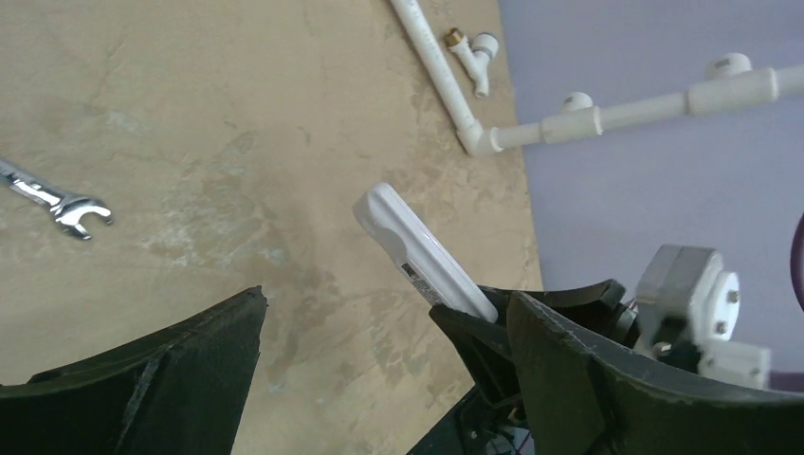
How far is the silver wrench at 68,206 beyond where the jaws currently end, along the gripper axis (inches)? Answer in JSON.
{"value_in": 3.1}
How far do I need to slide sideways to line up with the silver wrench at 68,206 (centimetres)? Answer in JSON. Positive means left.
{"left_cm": 18.0}
